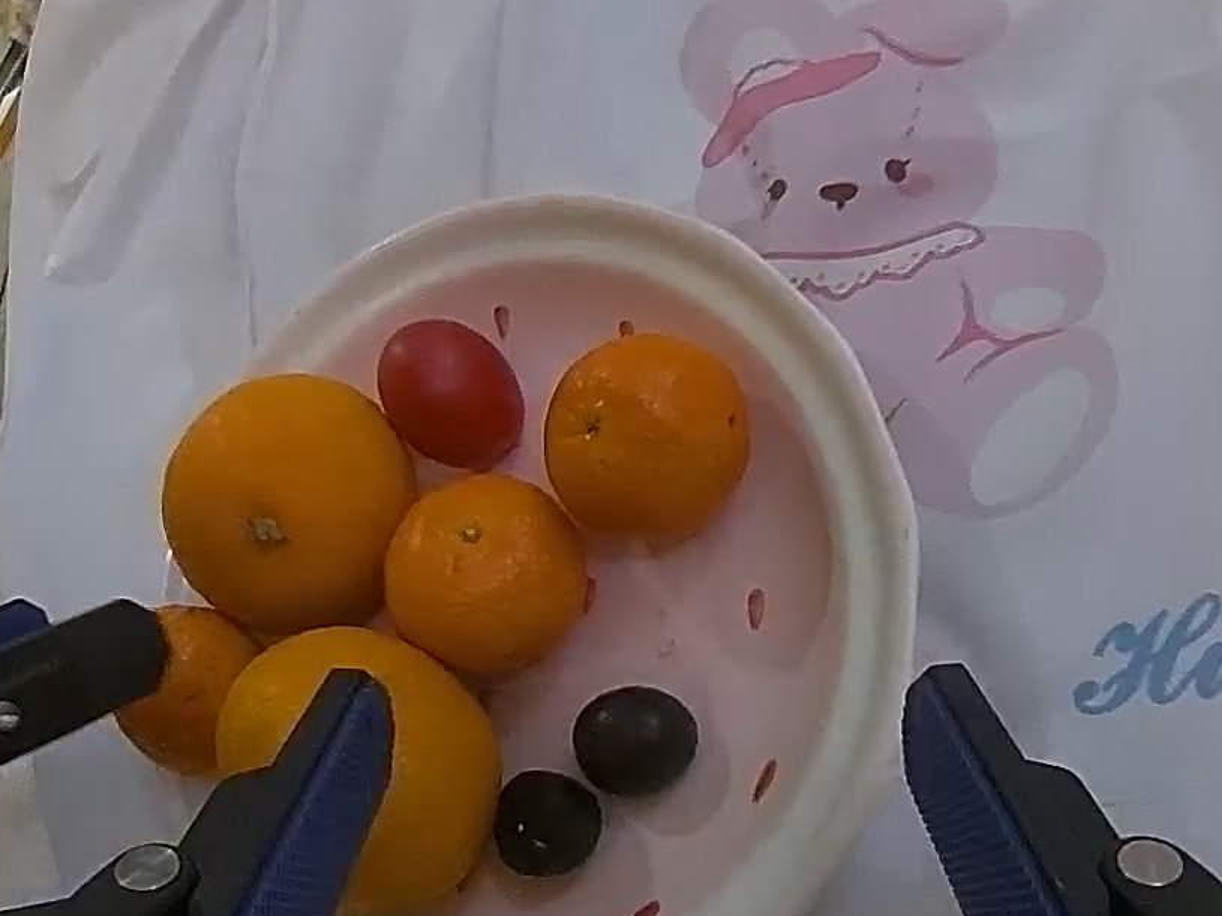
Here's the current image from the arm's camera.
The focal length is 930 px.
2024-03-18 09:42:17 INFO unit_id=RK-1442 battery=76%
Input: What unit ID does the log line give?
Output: The unit ID in the log line is RK-1442.
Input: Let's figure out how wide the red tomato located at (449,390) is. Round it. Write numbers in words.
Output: Four centimetres.
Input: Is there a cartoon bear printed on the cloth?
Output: Yes, a pink cartoon bear is printed on the cloth.
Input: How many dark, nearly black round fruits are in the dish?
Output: There are two dark round fruits in the dish.
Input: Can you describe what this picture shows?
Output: A gripper's jaws reach over a round dish of orange citrus fruits, a red tomato-like fruit and dark round fruits, set on a white cloth printed with a pink bear.
